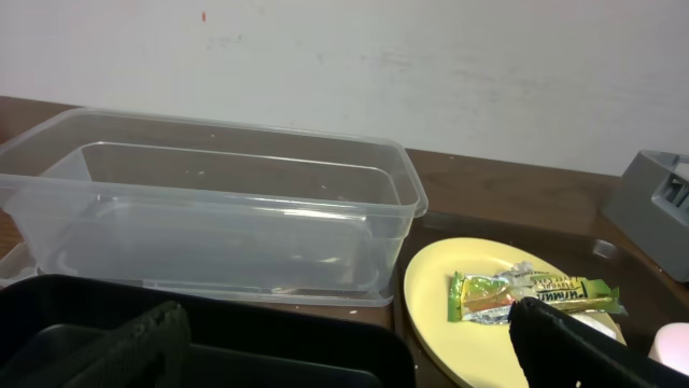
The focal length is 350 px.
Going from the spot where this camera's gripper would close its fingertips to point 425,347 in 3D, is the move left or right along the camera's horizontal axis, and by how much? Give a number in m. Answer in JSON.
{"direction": "right", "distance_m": 0.061}

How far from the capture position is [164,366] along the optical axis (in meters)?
0.085

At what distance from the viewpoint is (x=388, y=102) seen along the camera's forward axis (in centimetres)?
57.2

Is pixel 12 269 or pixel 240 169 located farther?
pixel 240 169

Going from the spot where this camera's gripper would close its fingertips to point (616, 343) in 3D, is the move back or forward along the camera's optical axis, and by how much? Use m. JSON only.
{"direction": "back", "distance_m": 0.027}

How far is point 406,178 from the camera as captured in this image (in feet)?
1.005

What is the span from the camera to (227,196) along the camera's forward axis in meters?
0.245

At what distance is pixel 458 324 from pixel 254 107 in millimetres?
447

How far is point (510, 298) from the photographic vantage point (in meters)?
0.305

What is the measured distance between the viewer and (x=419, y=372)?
25.9cm

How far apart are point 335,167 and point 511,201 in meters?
0.291

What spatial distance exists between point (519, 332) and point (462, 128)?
54.9 cm

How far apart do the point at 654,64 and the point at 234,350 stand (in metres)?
0.720

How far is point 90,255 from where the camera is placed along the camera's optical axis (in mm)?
276

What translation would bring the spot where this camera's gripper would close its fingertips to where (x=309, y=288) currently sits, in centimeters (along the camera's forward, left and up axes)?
(20.9, 3.2, -4.7)

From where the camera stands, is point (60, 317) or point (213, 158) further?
point (213, 158)

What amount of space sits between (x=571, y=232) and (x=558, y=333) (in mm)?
458

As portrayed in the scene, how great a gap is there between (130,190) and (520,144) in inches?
23.56

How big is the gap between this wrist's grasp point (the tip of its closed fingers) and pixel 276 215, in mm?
171

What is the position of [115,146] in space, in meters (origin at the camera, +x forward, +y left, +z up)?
(0.351, 0.235, 0.049)

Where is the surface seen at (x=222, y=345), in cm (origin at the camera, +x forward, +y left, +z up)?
(25.1, 9.0, -10.8)

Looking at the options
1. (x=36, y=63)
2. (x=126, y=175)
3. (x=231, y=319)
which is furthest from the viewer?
(x=36, y=63)

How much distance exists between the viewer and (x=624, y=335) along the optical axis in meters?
0.319

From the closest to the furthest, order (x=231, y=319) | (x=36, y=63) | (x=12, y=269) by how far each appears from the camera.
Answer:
1. (x=231, y=319)
2. (x=12, y=269)
3. (x=36, y=63)

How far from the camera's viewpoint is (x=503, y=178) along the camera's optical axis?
22.55 inches

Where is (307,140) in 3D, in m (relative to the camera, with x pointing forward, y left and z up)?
(0.363, 0.041, 0.056)

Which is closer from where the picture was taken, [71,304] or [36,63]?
[71,304]
